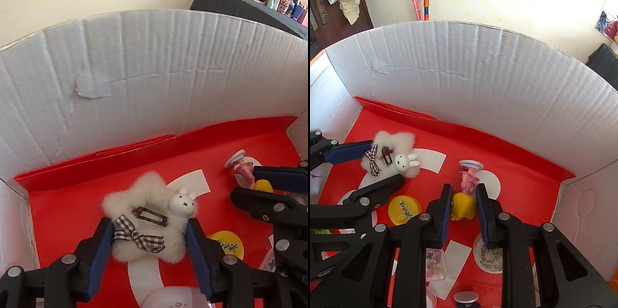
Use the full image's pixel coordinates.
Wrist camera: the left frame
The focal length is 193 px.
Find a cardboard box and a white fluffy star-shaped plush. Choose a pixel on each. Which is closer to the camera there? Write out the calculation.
Cardboard box: at (149, 81), depth ≈ 9.2 cm
White fluffy star-shaped plush: at (149, 223), depth ≈ 11.7 cm
Depths: 9.2 < 11.7
Answer: cardboard box
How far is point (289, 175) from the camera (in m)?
0.124
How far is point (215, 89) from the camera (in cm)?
10.8
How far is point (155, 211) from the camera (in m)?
0.121
